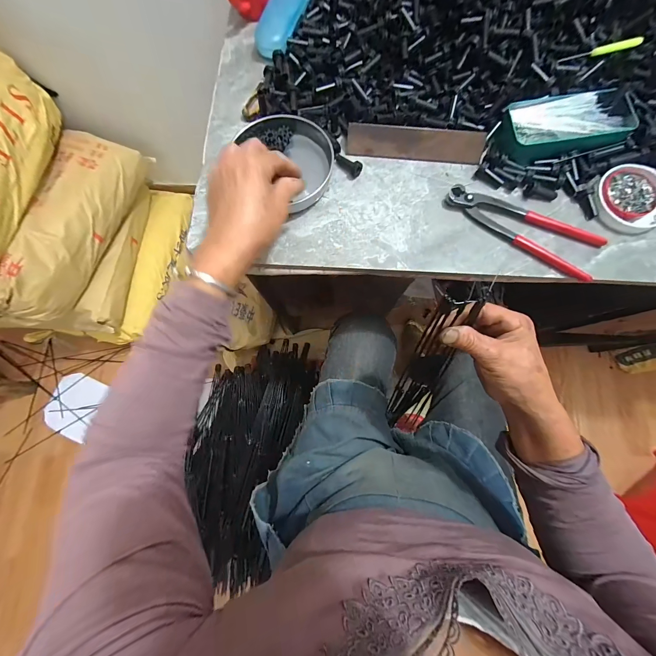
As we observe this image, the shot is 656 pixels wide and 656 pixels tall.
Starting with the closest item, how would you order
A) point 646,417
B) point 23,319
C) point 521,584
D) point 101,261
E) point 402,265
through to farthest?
point 521,584, point 402,265, point 23,319, point 101,261, point 646,417

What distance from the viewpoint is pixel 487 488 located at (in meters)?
0.446

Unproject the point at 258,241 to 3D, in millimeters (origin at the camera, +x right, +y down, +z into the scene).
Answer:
(-62, -78, 254)

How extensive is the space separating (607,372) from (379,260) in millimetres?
1400

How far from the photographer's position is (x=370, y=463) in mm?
410

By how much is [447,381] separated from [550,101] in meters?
0.463

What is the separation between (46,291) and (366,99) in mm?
927

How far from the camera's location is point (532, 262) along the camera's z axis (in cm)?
35.7

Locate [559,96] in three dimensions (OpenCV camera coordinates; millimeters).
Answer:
(311, -310, 376)

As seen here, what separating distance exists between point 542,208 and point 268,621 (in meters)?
0.504

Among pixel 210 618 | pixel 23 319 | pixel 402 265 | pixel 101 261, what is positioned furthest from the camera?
pixel 101 261

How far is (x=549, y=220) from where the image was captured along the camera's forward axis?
14.21 inches

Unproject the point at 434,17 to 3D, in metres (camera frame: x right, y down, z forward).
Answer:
(0.146, -0.426, 0.385)

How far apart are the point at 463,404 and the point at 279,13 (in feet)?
2.365

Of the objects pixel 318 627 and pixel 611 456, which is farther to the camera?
pixel 611 456

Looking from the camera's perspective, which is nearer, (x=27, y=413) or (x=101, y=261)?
(x=101, y=261)

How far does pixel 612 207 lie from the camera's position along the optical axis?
360mm

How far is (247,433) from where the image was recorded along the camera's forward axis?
0.913 meters

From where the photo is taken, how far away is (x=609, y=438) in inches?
45.09

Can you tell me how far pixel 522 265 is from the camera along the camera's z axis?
35.6cm

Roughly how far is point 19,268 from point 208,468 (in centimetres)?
77.4

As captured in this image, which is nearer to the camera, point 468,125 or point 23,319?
point 468,125

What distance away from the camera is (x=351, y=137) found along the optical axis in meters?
0.386
